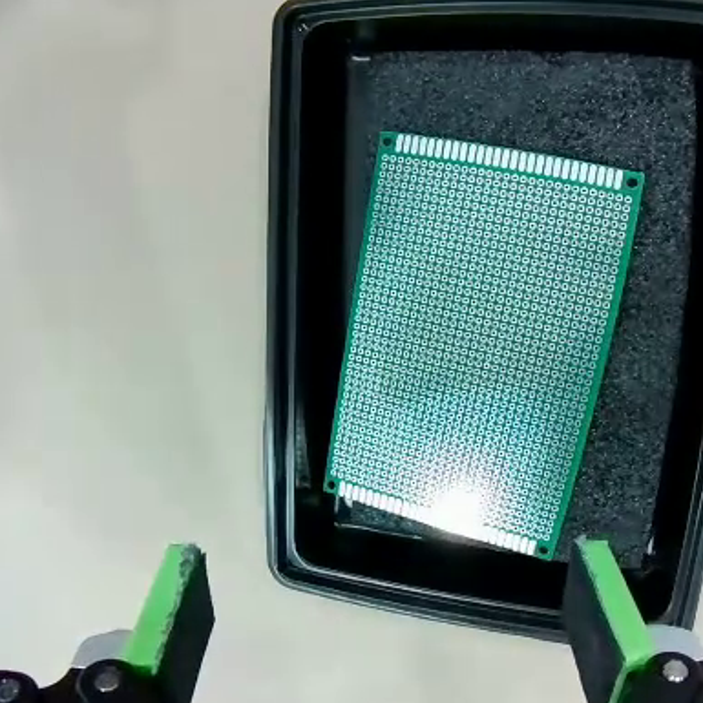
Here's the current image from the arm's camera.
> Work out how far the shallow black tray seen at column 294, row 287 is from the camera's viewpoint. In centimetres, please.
19 cm
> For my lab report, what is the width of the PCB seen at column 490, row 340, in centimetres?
8 cm
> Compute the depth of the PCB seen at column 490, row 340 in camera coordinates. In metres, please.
0.20 m
